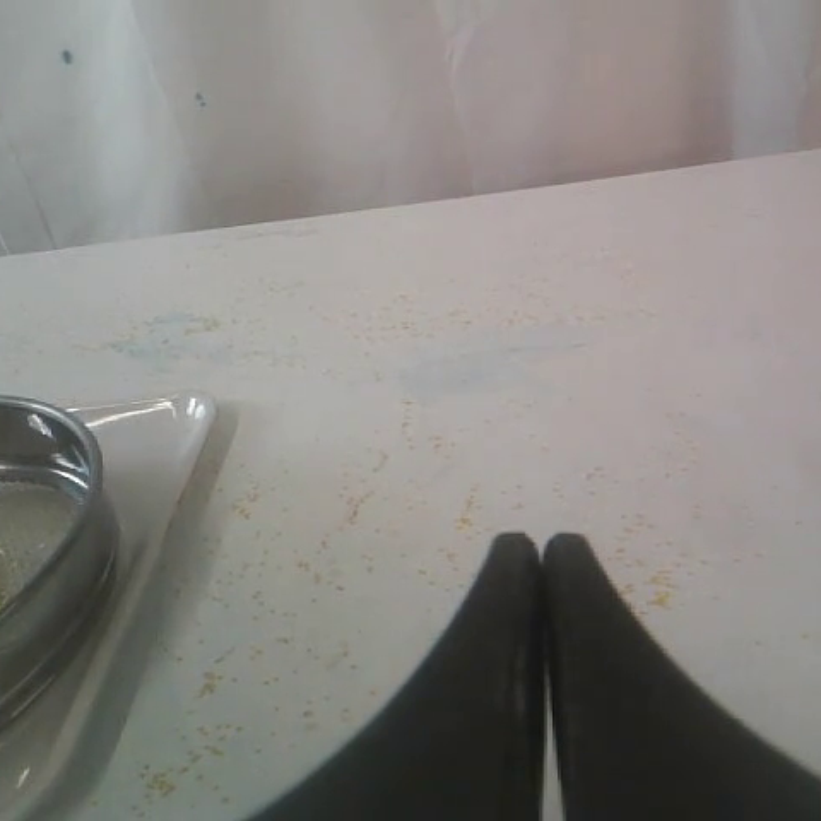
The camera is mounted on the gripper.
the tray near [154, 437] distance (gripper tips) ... 0.39 metres
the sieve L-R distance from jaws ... 0.22 metres to the left
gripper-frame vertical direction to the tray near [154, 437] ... down
